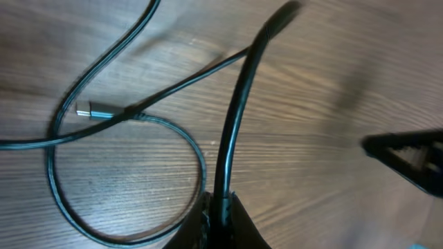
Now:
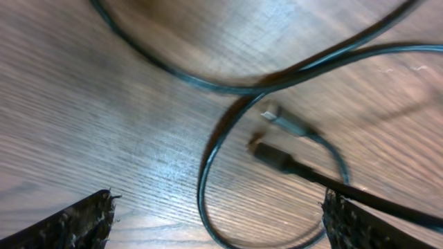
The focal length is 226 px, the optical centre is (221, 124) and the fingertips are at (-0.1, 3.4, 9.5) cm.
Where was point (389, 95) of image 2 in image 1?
[183, 66]
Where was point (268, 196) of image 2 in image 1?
[136, 182]
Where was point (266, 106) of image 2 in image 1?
[76, 107]
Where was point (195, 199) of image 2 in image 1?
[63, 218]
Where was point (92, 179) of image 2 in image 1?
out of view
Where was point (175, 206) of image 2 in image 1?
[47, 234]
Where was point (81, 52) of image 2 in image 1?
out of view
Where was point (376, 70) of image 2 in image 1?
[161, 51]
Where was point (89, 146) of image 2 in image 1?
out of view
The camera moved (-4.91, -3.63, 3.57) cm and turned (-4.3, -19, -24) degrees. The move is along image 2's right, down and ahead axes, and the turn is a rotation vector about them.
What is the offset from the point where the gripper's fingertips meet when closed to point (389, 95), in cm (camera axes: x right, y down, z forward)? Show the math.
Match in image 1: (183, 66)
Lens distortion: small
Corrected for the turn = (183, 66) rotated by (4.3, 19, 24) degrees = (288, 52)
Shift in x = 288 - 389 = -101 px
Pixels from centre = 288 - 221 = 67 px
Depth = (focal length * move right - pixels from centre * move ahead) / shift = (226 * (-4.91) - 67 * 3.57) / (-101) = (-1109.66 - 239.19) / (-101) = -1348.85 / (-101) = 13.4 cm
Right of the camera: about 10.1 cm
Down from the camera: about -1.8 cm
From the fingertips = (right, down, depth) - fingertips = (10.1, -1.8, 13.4) - (-0.1, 3.4, 9.5) = (10.2, -5.2, 3.9) cm
Between the fingers? no
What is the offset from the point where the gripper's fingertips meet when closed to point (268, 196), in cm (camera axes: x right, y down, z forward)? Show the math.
Match in image 1: (136, 182)
Lens distortion: small
Corrected for the turn = (136, 182) rotated by (4.3, 19, 24) degrees = (202, 140)
Shift in x = 202 - 268 = -66 px
Pixels from centre = 202 - 221 = -19 px
Depth = (focal length * move right - pixels from centre * move ahead) / shift = (226 * (-4.91) - (-19) * 3.57) / (-66) = (-1109.66 - (-67.83)) / (-66) = -1041.83 / (-66) = 15.8 cm
Right of the camera = (x - centre x) * depth / focal length = (268 - 221) * 15.8 / 226 = 3.3 cm
Down from the camera = (y - centre y) * depth / focal length = (196 - 124) * 15.8 / 226 = 5.0 cm
From the fingertips = (right, down, depth) - fingertips = (3.3, 5.0, 15.8) - (-0.1, 3.4, 9.5) = (3.4, 1.6, 6.3) cm
Between the fingers? no
